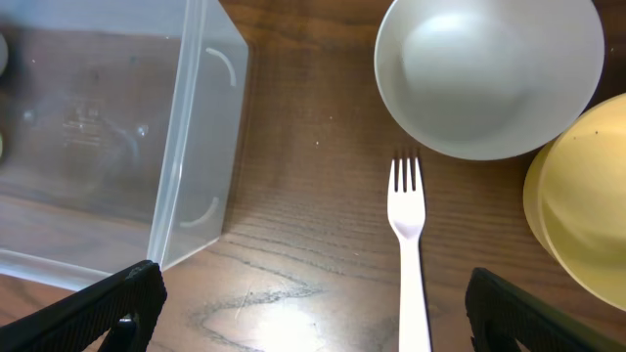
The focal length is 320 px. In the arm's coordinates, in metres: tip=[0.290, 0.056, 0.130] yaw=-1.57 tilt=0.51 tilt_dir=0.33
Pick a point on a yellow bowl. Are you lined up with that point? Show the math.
Yellow bowl: pixel (574, 209)
Where the gripper would land: (344, 232)
Offset right in the image ≈ 0.152 m
Offset up in the image ≈ 0.020 m
Image right, in the arm's axes = (cos(yaw), sin(yaw)) = (cos(-1.57), sin(-1.57)) = (0.001, -1.000)
Image up, in the arm's axes = (-sin(yaw), cos(yaw)) = (1.000, 0.001)
Move = offset right · image right + offset up · image up = 0.152 · (0.001, -1.000) + 0.020 · (1.000, 0.001) = (0.020, -0.152) m
Goal = tip + move = (0.290, 0.056) + (0.020, -0.152) = (0.310, -0.096) m
Distance to move = √(0.020² + (-0.152)²) = 0.153 m
Lined up (within 0.02 m)? 0.153 ≥ 0.02, so no
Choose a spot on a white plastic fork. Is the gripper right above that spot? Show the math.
White plastic fork: pixel (405, 200)
Where the gripper would land: (344, 232)
Offset right in the image ≈ 0.043 m
Offset up in the image ≈ 0.024 m
Image right, in the arm's axes = (cos(yaw), sin(yaw)) = (cos(-1.57), sin(-1.57)) = (0.001, -1.000)
Image up, in the arm's axes = (-sin(yaw), cos(yaw)) = (1.000, 0.001)
Move = offset right · image right + offset up · image up = 0.043 · (0.001, -1.000) + 0.024 · (1.000, 0.001) = (0.024, -0.043) m
Goal = tip + move = (0.290, 0.056) + (0.024, -0.043) = (0.314, 0.013) m
Distance to move = √(0.024² + (-0.043)²) = 0.049 m
Lined up (within 0.02 m)? 0.049 ≥ 0.02, so no
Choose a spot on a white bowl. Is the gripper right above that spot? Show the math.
White bowl: pixel (487, 64)
Where the gripper would land: (344, 232)
Offset right in the image ≈ 0.099 m
Offset up in the image ≈ 0.120 m
Image right, in the arm's axes = (cos(yaw), sin(yaw)) = (cos(-1.57), sin(-1.57)) = (0.001, -1.000)
Image up, in the arm's axes = (-sin(yaw), cos(yaw)) = (1.000, 0.001)
Move = offset right · image right + offset up · image up = 0.099 · (0.001, -1.000) + 0.120 · (1.000, 0.001) = (0.120, -0.099) m
Goal = tip + move = (0.290, 0.056) + (0.120, -0.099) = (0.410, -0.043) m
Distance to move = √(0.120² + (-0.099)²) = 0.156 m
Lined up (within 0.02 m)? 0.156 ≥ 0.02, so no
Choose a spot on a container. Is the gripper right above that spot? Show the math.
Container: pixel (122, 79)
Where the gripper would land: (344, 232)
Offset right in the image ≈ -0.188 m
Offset up in the image ≈ 0.123 m
Image right, in the arm's axes = (cos(yaw), sin(yaw)) = (cos(-1.57), sin(-1.57)) = (0.001, -1.000)
Image up, in the arm's axes = (-sin(yaw), cos(yaw)) = (1.000, 0.001)
Move = offset right · image right + offset up · image up = -0.188 · (0.001, -1.000) + 0.123 · (1.000, 0.001) = (0.123, 0.188) m
Goal = tip + move = (0.290, 0.056) + (0.123, 0.188) = (0.413, 0.244) m
Distance to move = √(0.123² + 0.188²) = 0.225 m
Lined up (within 0.02 m)? 0.225 ≥ 0.02, so no
